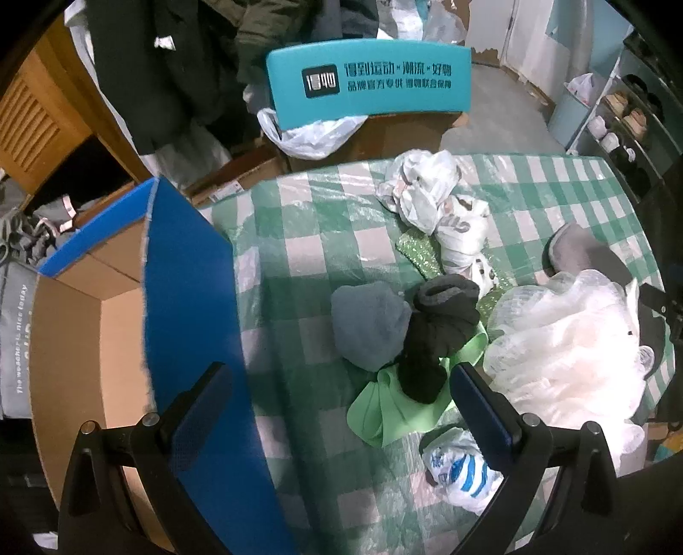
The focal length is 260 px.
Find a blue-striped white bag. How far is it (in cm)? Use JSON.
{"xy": [461, 470], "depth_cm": 12.0}
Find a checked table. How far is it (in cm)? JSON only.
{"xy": [315, 239], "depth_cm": 21.8}
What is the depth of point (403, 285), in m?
0.212
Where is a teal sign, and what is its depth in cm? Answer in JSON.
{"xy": [367, 81], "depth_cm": 30.6}
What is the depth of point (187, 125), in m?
0.350
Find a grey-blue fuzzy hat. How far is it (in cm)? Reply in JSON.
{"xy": [369, 325], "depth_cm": 16.1}
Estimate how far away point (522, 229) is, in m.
0.228
